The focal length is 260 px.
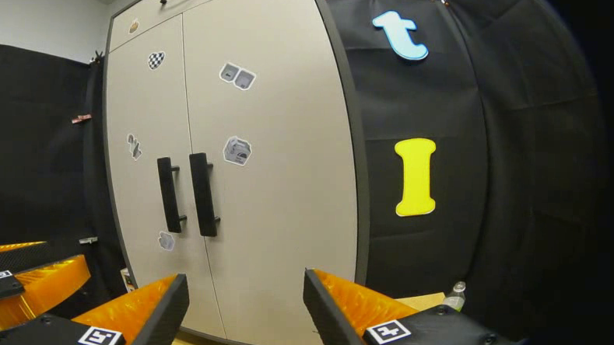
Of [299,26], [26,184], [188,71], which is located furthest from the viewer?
[26,184]

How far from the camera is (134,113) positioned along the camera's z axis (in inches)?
15.73

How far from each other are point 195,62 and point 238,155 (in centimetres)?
20.2

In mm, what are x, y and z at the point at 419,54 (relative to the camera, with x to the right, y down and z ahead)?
(504, -529, 860)

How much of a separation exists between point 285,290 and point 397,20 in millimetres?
1159

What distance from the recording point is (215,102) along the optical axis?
1.178 feet

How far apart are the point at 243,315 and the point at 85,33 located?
2108 millimetres

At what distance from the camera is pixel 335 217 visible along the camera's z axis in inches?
13.57

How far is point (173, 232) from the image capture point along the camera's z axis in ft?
1.339

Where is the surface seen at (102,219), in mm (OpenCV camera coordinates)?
(-1014, 292, 937)

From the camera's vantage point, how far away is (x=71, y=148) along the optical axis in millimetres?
863

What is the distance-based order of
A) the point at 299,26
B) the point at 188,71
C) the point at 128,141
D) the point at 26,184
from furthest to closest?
1. the point at 26,184
2. the point at 128,141
3. the point at 188,71
4. the point at 299,26

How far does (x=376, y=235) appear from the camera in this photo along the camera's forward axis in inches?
36.23

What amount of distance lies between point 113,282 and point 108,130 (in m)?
1.149

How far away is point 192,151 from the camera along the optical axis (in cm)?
37.7

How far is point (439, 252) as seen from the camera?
906mm

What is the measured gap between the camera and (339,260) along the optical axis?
0.349 m

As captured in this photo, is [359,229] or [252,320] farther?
[252,320]

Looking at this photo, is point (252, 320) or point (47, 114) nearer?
point (252, 320)

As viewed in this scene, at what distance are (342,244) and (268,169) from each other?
0.163 meters

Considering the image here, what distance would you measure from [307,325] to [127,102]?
615 mm

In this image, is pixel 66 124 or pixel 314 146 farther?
pixel 66 124

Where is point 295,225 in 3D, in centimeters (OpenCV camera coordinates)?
(-1.5, 8.7, 35.6)
